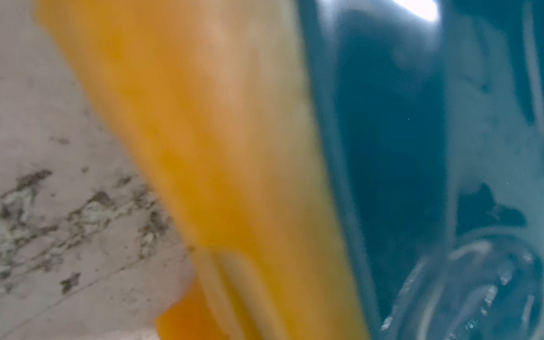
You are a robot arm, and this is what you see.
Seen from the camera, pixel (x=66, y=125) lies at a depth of 3.8 inches.
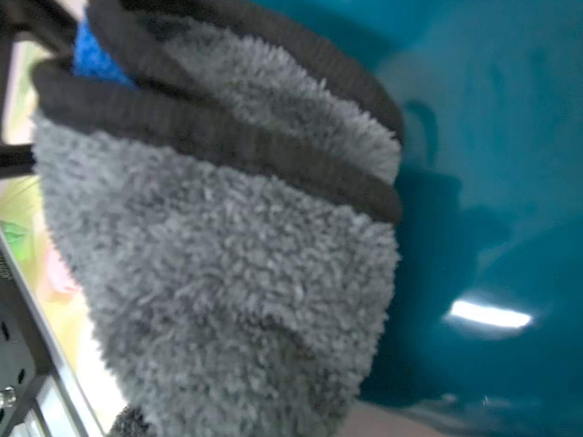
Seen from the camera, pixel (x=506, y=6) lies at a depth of 3.9 inches.
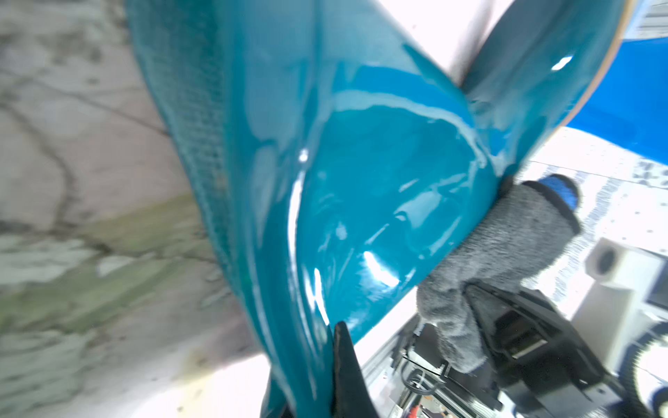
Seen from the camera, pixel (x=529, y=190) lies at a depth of 6.7 inches.
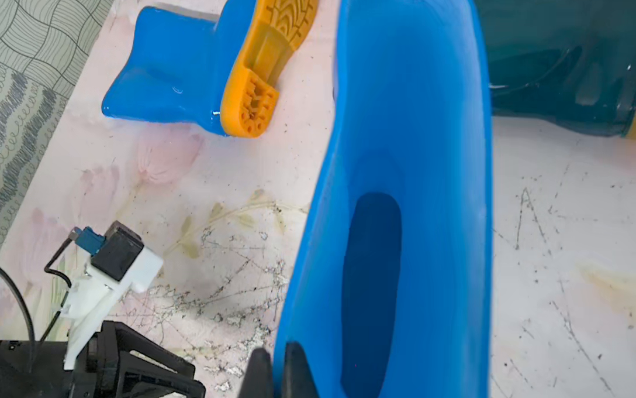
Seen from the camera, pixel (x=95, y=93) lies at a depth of 23.1 inches.
